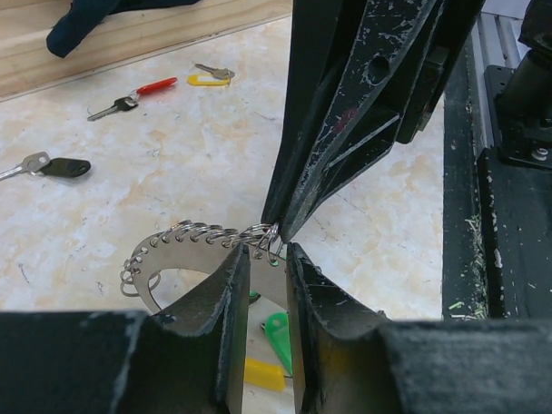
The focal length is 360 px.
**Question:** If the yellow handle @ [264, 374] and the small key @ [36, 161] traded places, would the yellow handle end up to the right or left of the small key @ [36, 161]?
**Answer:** left

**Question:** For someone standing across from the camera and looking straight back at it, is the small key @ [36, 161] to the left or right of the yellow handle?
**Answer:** right

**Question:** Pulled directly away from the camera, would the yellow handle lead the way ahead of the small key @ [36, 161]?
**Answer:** no

